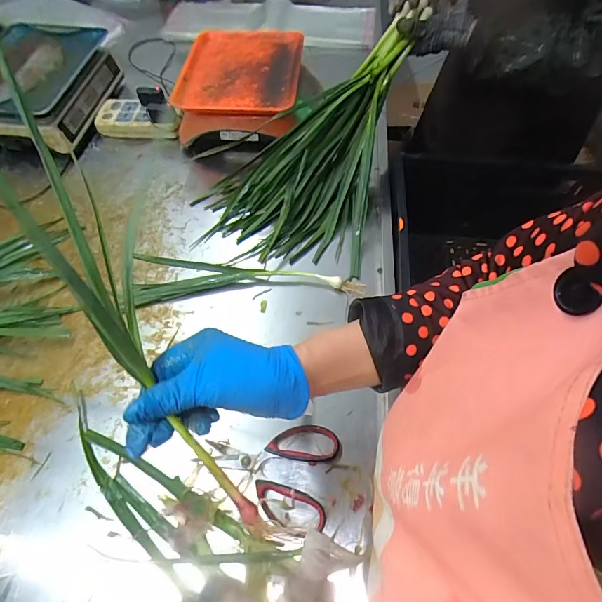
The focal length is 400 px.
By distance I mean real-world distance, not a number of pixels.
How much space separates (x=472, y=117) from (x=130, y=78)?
0.817 metres

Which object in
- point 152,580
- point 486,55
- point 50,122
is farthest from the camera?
point 50,122

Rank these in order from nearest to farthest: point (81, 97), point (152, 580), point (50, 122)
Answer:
point (152, 580)
point (50, 122)
point (81, 97)

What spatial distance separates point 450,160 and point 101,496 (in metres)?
0.818

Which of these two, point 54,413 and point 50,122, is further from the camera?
point 50,122

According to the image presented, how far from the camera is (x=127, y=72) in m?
0.990

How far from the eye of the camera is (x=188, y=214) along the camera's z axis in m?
0.746

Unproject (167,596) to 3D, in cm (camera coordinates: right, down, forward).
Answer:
(-14.3, 31.6, 42.3)

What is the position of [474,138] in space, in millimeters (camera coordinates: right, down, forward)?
(358, -335, 816)

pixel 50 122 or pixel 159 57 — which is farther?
pixel 159 57

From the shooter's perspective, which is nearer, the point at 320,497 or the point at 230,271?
the point at 320,497

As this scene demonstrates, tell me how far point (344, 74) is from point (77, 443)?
1.096 meters

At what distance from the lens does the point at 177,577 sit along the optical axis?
43.3 centimetres

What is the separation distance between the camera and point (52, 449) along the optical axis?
52.2 centimetres

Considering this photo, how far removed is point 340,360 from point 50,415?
1.477ft

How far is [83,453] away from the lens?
1.693ft

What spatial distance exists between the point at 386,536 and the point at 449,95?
79.5 cm

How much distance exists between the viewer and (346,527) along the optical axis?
1.500 ft

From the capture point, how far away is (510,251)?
1.105 ft

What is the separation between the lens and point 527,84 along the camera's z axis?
665mm

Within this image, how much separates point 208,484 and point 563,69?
0.806 m

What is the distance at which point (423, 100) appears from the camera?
150.0cm

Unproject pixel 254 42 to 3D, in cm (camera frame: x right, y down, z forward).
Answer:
(-9.9, -54.9, 84.0)
